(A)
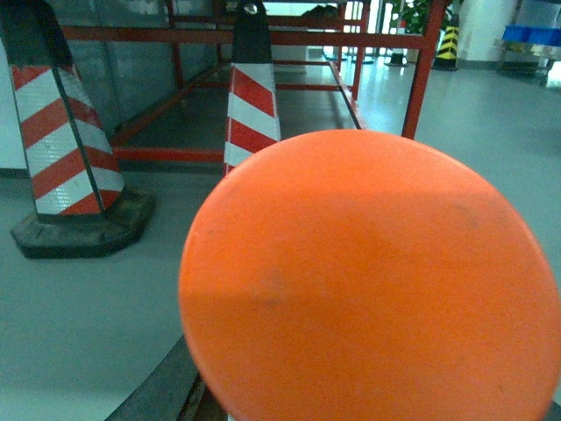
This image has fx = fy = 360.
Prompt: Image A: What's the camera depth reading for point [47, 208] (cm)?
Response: 102.1

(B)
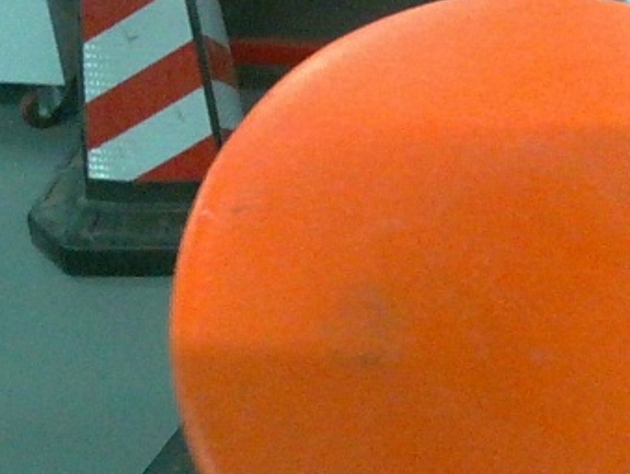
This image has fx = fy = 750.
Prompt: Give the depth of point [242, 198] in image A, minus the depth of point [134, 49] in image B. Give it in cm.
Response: -89.2

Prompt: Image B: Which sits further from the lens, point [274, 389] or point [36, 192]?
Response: point [36, 192]

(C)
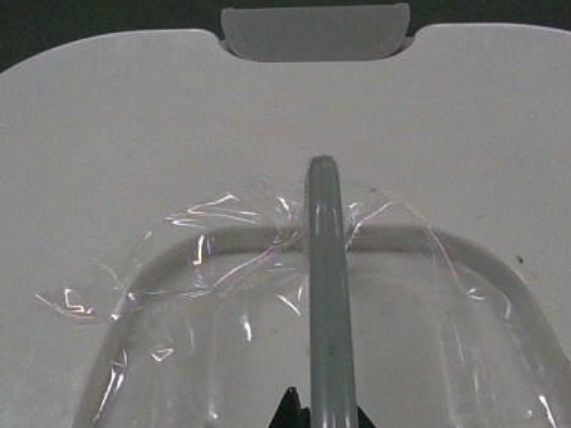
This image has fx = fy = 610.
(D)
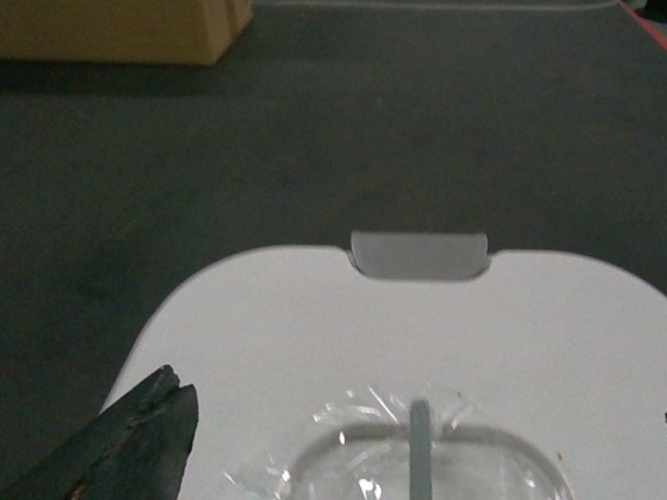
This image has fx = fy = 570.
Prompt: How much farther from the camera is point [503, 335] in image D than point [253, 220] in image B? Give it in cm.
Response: 13.9

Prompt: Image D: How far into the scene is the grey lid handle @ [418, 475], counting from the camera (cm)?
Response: 17.8

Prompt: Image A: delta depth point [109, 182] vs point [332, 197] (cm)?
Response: 101.2

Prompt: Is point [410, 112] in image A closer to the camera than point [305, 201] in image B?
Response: no

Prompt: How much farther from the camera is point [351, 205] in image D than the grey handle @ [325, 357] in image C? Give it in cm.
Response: 53.0

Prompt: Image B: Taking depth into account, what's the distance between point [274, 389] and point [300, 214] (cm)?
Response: 1.8

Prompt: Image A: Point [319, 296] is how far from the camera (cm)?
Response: 6.9

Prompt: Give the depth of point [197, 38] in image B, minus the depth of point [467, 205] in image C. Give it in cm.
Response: 81.3

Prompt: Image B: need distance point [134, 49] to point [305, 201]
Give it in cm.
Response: 94.9

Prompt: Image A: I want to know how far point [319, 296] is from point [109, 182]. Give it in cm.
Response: 116.9

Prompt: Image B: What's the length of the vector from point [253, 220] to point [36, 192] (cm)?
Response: 127.3

